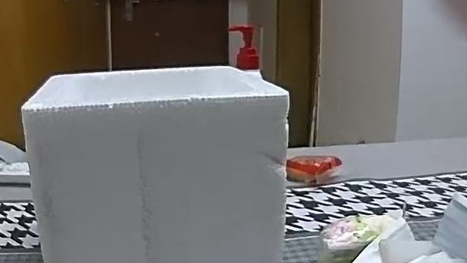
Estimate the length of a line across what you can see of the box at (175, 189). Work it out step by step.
Physical span ≈ 17.5 cm
Edge pixels: (33, 197), (285, 184)
Apparent span = √((285 − 33)² + (197 − 184)²) = 252 px
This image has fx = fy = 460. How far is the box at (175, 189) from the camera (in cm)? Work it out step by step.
Distance = focal length × physical span ÷ apparent span = 460 × 17.5 ÷ 252 = 31.9 cm
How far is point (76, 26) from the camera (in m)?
2.429
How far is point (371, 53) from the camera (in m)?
1.731
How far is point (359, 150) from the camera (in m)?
0.711
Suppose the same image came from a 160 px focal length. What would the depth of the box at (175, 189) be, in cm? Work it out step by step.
Distance = focal length × physical span ÷ apparent span = 160 × 17.5 ÷ 252 = 11.1 cm
